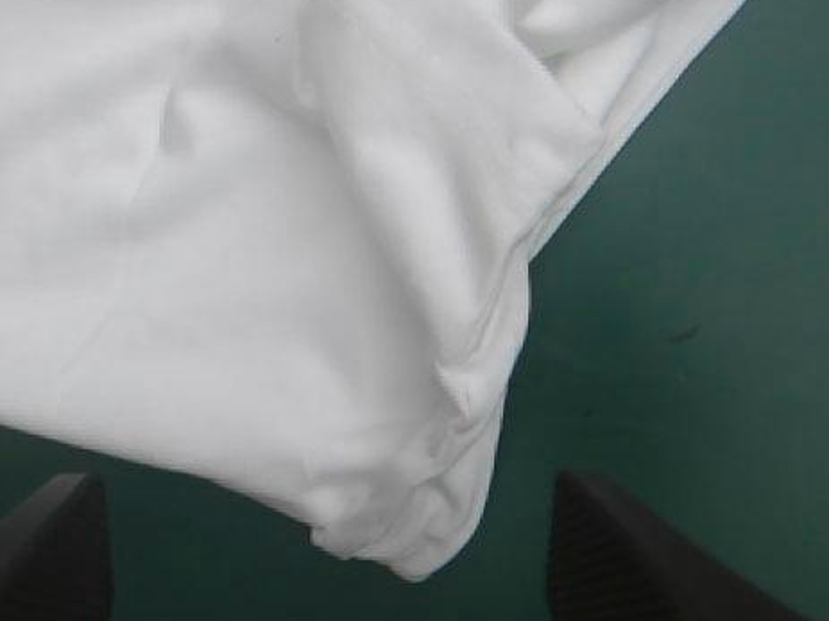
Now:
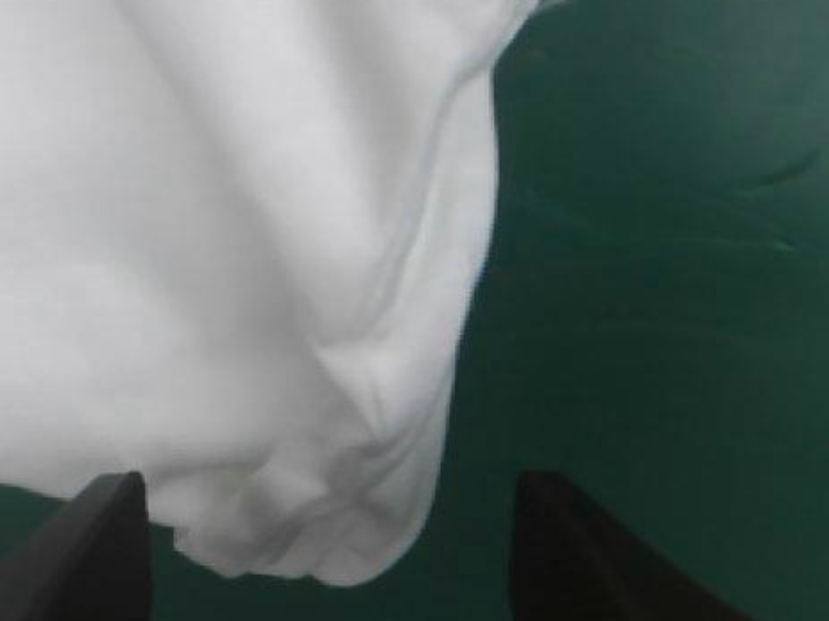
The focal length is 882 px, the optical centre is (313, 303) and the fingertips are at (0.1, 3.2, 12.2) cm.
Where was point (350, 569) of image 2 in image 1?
[425, 557]
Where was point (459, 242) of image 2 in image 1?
[511, 329]
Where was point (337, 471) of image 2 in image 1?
[440, 445]
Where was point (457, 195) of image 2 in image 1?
[510, 308]
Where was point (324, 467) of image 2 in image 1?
[432, 445]
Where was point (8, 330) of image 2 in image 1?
[238, 386]
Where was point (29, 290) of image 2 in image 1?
[253, 365]
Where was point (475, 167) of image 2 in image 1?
[520, 297]
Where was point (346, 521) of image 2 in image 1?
[433, 506]
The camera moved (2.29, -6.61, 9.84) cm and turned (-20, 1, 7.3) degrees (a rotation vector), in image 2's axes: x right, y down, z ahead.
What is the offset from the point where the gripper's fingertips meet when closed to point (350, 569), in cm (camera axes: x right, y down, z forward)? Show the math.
Match in image 1: (425, 557)
Lens distortion: small
Corrected for the turn = (425, 557) rotated by (20, -1, -7.3) degrees = (417, 228)
Shift in y = 228 - 569 = -341 px
Pixels from centre = 228 - 303 = -75 px
Depth = (focal length * move down - pixels from centre * move ahead) / shift = (882 * (-6.61) - (-75) * 9.84) / (-341) = (-5830.02 - (-738)) / (-341) = -5092.02 / (-341) = 14.9 cm
Right of the camera = (x - centre x) * depth / focal length = (350 - 313) * 14.9 / 882 = 0.6 cm
Down from the camera = (y - centre y) * depth / focal length = (569 - 303) * 14.9 / 882 = 4.5 cm
From the fingertips = (right, down, depth) - fingertips = (0.6, 4.5, 14.9) - (0.1, 3.2, 12.2) = (0.5, 1.3, 2.7) cm
Is that point where the fingertips would close? no
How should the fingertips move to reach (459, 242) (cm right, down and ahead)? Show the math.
Match in image 1: (511, 329)
Lens distortion: small
Corrected for the turn = (511, 329) rotated by (20, -1, -7.3) degrees = (487, -14)
Shift in y = -14 - 242 = -256 px
Pixels from centre = -14 - 303 = -317 px
Depth = (focal length * move down - pixels from centre * move ahead) / shift = (882 * (-6.61) - (-317) * 9.84) / (-256) = (-5830.02 - (-3119.28)) / (-256) = -2710.74 / (-256) = 10.6 cm
Right of the camera = (x - centre x) * depth / focal length = (459 - 313) * 10.6 / 882 = 1.8 cm
Down from the camera = (y - centre y) * depth / focal length = (242 - 303) * 10.6 / 882 = -0.7 cm
From the fingertips = (right, down, depth) - fingertips = (1.8, -0.7, 10.6) - (0.1, 3.2, 12.2) = (1.7, -3.9, -1.6) cm
Is that point where the fingertips would close? no
